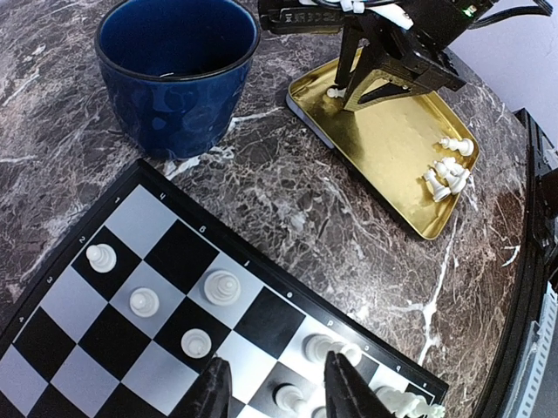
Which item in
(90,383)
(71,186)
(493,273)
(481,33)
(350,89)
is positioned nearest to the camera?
(90,383)

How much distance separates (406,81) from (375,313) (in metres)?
0.169

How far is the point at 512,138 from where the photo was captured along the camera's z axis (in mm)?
349

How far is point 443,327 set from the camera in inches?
8.25

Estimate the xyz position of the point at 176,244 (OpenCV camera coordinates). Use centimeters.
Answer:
(-5.4, 1.9, 16.3)

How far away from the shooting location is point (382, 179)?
0.236 metres

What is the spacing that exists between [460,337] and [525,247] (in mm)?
175

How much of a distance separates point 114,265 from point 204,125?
3.69 inches

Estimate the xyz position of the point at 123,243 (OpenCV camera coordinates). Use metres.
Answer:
(-0.084, 0.019, 0.155)

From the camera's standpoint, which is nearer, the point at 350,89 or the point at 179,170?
the point at 179,170

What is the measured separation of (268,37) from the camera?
0.265 m

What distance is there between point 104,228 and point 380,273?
0.190 meters

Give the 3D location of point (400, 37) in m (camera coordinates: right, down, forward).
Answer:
(0.081, -0.108, 0.154)

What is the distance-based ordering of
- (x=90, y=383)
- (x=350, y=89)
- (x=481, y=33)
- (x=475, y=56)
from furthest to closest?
(x=475, y=56)
(x=481, y=33)
(x=350, y=89)
(x=90, y=383)

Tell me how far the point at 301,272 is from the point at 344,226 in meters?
0.049

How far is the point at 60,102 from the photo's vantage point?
0.187 meters

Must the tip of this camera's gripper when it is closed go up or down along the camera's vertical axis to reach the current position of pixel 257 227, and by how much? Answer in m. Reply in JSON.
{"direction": "up", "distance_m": 0.042}

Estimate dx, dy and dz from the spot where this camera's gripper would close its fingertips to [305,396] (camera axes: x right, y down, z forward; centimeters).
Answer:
(1.7, 5.6, 5.9)

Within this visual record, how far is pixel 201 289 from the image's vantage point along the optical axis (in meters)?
0.159

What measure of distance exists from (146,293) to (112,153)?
103 millimetres

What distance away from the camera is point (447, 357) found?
201 millimetres

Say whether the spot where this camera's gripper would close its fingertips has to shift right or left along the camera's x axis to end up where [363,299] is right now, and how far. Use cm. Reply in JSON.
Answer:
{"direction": "right", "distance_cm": 6.3}

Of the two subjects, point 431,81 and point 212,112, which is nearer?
point 212,112

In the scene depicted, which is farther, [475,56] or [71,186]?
[475,56]

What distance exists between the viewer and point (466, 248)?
0.244m

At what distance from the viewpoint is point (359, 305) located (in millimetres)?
198

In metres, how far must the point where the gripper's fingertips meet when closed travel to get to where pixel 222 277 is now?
0.072
